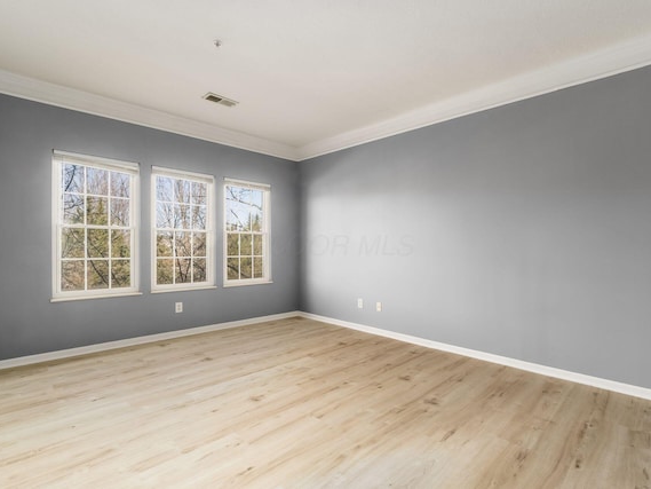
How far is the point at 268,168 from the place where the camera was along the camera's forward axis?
5.32 m

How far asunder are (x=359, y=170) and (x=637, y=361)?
362 centimetres

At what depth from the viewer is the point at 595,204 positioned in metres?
2.76

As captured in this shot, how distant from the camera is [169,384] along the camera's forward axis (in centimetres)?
290

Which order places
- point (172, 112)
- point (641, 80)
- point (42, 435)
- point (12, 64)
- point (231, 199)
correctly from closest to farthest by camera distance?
point (42, 435)
point (641, 80)
point (12, 64)
point (172, 112)
point (231, 199)

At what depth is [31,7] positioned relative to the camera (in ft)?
7.75

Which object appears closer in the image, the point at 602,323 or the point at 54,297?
the point at 602,323

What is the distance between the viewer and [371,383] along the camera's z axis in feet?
9.45

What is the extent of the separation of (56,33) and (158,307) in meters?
2.89

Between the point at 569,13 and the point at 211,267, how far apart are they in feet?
15.0

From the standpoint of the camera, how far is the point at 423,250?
398 cm

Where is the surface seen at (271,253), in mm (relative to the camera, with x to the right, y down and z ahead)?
(-856, 145, 5380)

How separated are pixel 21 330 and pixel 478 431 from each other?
422 cm

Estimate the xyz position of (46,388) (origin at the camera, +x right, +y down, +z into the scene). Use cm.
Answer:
(-230, 119, 285)

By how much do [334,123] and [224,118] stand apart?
56.2 inches

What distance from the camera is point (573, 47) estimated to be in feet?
8.64

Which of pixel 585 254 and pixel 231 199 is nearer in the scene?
pixel 585 254

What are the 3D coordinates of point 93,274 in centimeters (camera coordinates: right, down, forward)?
(-262, 34, 387)

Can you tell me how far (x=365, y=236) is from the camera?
15.3 ft

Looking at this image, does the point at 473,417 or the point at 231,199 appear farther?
the point at 231,199

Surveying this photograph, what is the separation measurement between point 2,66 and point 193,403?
3.52 metres

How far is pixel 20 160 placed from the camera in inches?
135

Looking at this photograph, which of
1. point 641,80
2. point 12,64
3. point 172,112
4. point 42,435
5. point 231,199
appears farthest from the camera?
point 231,199
